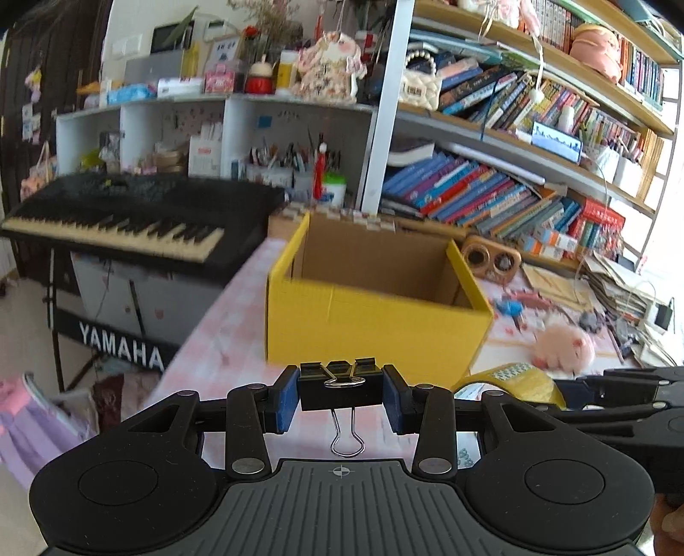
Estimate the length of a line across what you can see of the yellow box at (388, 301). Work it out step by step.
Actual size ≈ 23.5 cm
Edge pixels: (267, 283), (493, 317)
Apparent size = √((493 - 267)² + (317 - 283)²) = 229 px
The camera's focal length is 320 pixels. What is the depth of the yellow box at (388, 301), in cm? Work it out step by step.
Distance from the camera = focal length · actual size / apparent size = 320 · 23.5 / 229 = 32.8 cm
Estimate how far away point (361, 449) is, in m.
0.286
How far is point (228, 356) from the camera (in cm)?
36.1
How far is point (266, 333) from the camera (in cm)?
34.8
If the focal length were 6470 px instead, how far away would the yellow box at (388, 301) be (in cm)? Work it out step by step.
Distance from the camera = focal length · actual size / apparent size = 6470 · 23.5 / 229 = 664.0 cm
